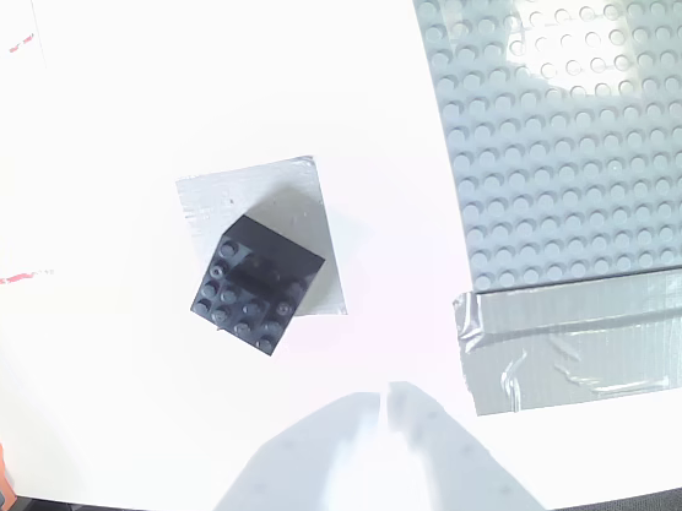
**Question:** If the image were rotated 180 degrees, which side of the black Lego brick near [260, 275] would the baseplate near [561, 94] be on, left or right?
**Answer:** left

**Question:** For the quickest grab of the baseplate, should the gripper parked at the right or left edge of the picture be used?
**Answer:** right

